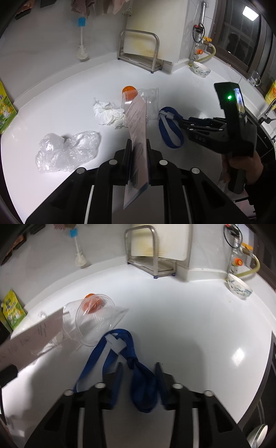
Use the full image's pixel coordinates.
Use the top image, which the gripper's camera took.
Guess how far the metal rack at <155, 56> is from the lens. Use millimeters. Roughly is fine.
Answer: 359 mm
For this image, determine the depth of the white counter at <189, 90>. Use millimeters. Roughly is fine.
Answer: 375 mm
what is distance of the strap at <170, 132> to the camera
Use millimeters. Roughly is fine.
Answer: 229 mm
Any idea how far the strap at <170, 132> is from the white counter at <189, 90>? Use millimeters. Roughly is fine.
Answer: 242 mm
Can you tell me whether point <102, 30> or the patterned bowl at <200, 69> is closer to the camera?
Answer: point <102, 30>
